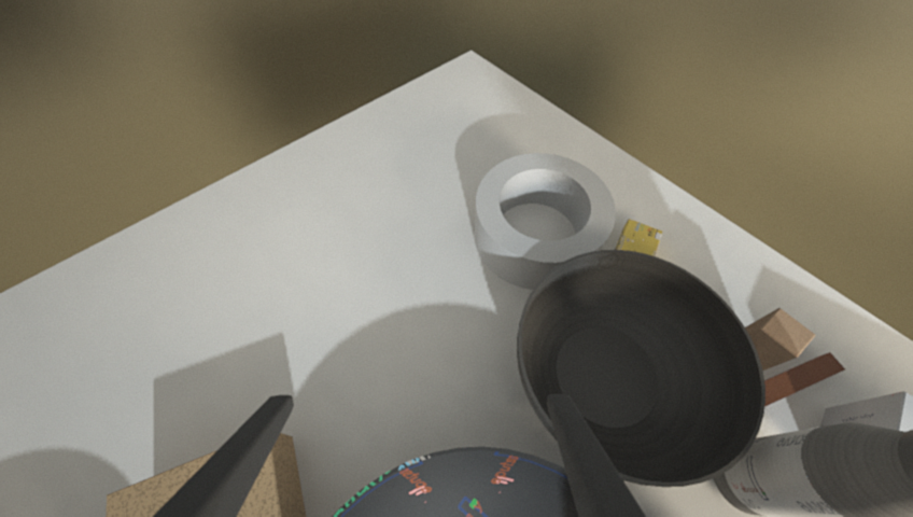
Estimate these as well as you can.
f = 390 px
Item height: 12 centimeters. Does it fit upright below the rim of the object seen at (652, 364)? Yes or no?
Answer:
No
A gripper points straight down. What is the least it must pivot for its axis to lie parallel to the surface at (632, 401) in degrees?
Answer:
90
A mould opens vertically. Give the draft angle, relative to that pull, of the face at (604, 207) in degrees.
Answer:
90
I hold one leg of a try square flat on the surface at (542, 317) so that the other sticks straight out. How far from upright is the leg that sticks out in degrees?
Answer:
54
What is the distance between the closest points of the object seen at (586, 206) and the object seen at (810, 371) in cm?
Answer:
14
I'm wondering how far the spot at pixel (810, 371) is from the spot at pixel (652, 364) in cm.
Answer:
11
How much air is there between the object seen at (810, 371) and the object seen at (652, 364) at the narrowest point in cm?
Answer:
3
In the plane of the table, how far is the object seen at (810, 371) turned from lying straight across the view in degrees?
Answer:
20
